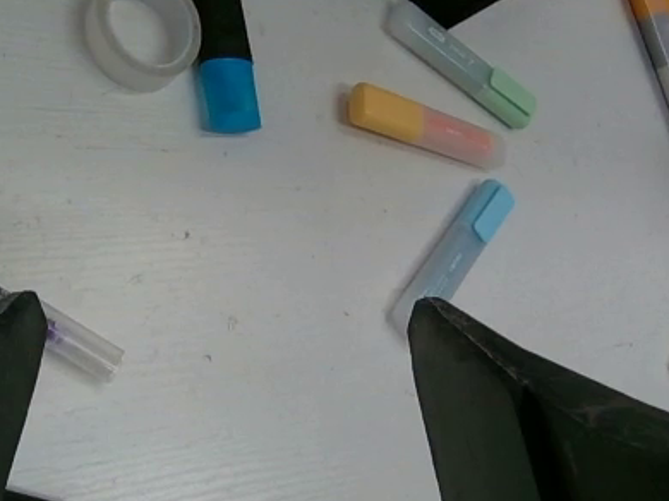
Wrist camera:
1. Which has more distance from the camera: the spot at pixel (582, 4) or the spot at pixel (343, 258)?
spot at pixel (582, 4)
2. If you stretched a string from the spot at pixel (649, 136) straight to the spot at pixel (24, 482), how long would it be, in cm? Digits only.
50.9
3. The spot at pixel (649, 136) farther than the spot at pixel (258, 218) by, in cm? Digits only.
23.3
4. Range to the spot at pixel (144, 79), in cm? Digits only.
28.3
5. Please compute the straight-line distance between the spot at pixel (582, 4) and the spot at pixel (343, 258). In cm, please. Digits only.
32.0
